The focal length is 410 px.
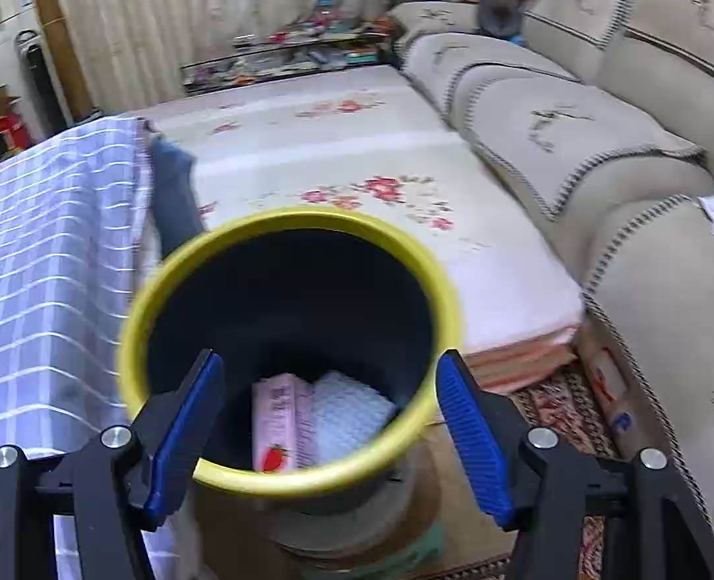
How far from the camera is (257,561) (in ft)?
2.139

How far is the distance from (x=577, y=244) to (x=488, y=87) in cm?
61.2

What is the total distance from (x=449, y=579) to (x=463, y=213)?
883mm

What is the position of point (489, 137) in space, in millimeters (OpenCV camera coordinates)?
(394, -437, 1083)

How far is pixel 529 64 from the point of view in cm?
124.4

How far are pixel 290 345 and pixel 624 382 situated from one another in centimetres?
69.1

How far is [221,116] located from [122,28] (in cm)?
122.4

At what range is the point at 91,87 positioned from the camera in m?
2.101

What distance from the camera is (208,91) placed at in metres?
2.089

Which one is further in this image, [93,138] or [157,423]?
[93,138]

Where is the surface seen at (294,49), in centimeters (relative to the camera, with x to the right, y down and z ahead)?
(-35.0, -139.7, 204.9)

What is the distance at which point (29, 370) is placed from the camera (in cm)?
17.3

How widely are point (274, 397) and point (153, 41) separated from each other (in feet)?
8.748

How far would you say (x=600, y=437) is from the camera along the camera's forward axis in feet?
2.529

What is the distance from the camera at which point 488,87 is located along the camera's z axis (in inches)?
43.42

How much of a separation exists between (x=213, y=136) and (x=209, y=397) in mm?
1717

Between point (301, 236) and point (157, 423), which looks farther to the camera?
point (301, 236)

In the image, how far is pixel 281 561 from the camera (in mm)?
654

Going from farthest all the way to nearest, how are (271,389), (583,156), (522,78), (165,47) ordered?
(165,47) > (522,78) > (583,156) > (271,389)

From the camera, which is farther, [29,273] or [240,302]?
[240,302]

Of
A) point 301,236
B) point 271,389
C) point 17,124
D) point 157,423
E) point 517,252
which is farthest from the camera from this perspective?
point 17,124

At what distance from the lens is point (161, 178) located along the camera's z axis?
1.532ft

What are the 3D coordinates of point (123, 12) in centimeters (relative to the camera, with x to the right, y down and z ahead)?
(-147.5, -175.4, 181.8)
